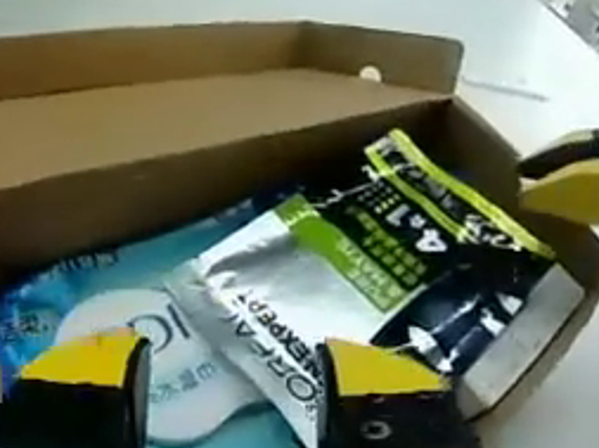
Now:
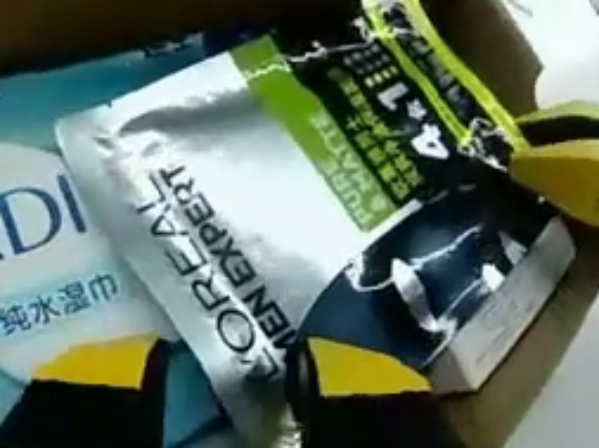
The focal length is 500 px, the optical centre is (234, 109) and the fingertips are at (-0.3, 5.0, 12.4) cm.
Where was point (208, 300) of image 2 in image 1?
[280, 371]
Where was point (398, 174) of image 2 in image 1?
[408, 269]
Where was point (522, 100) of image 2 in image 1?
[505, 186]
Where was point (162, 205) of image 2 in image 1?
[241, 315]
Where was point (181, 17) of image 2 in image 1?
[236, 188]
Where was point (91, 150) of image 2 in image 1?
[189, 288]
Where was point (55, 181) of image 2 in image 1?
[165, 308]
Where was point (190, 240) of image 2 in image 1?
[264, 335]
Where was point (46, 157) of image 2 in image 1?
[157, 294]
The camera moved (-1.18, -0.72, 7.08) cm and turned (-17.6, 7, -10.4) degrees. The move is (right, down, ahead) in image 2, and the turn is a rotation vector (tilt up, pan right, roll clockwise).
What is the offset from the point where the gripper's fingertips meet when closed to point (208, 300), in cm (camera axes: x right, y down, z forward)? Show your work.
In image 1: (280, 371)
Lens distortion: too large to triangulate
Depth by eye ~ 12.7 cm
Right of the camera ~ -0.7 cm
Down from the camera ~ 5.1 cm
From the fingertips = (right, down, depth) - fingertips = (-0.7, 5.1, 12.7) - (-0.3, 5.0, 12.4) = (-0.4, 0.1, 0.3) cm
Between the fingers? yes
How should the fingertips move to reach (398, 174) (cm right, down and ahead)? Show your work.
In image 1: (408, 269)
Lens distortion: significant, but it mostly cancels in the depth
Without the rotation = (408, 269) rotated by (17.6, -7, 10.4) degrees = (319, 129)
Disparity in x = 319 - 398 = -79 px
Pixels from centre = 319 - 234 = 85 px
Depth = (focal length * move right - pixels from centre * move ahead) / disparity = (500 * (-1.18) - 85 * 7.08) / (-79) = (-590 - 601.8) / (-79) = -1191.8 / (-79) = 15.1 cm
Right of the camera ~ 5.2 cm
Down from the camera ~ 2.0 cm
From the fingertips = (right, down, depth) - fingertips = (5.2, 2.0, 15.1) - (-0.3, 5.0, 12.4) = (5.5, -3.0, 2.7) cm
Between the fingers? no
